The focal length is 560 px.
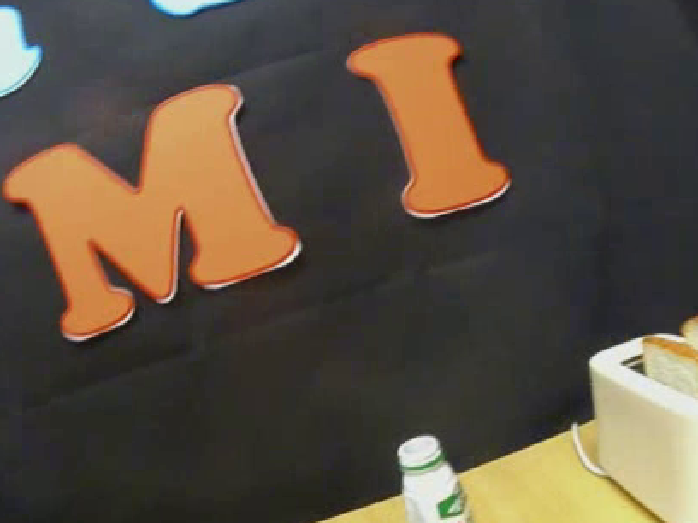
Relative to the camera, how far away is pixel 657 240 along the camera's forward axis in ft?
2.651

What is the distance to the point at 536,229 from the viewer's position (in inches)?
31.36

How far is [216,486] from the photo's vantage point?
0.755 m

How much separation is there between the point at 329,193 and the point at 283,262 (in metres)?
0.127

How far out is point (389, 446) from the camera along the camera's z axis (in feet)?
2.569

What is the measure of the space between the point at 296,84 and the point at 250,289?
1.132 feet

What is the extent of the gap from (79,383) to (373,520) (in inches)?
19.38

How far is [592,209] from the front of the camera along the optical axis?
80.2 centimetres

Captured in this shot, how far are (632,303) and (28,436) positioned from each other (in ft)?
3.321

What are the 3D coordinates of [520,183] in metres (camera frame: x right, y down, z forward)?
(0.256, -0.142, 0.792)

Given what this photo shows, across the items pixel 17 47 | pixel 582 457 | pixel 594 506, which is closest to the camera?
pixel 594 506

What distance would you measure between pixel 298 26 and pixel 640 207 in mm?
610

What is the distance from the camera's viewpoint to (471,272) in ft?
2.587

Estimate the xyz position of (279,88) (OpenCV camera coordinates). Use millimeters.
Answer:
(-92, -289, 750)

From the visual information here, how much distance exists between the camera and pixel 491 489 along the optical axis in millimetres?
652

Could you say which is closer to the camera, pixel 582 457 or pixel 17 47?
pixel 582 457

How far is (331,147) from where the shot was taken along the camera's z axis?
2.497ft

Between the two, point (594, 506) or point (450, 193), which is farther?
point (450, 193)

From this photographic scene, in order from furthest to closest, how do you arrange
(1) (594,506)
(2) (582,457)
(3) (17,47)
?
(3) (17,47) > (2) (582,457) > (1) (594,506)

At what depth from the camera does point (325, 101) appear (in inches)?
29.86

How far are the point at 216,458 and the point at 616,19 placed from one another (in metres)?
1.076

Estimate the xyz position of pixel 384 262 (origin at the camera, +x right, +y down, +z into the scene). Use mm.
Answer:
(50, 1, 774)

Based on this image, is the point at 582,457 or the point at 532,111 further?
the point at 532,111
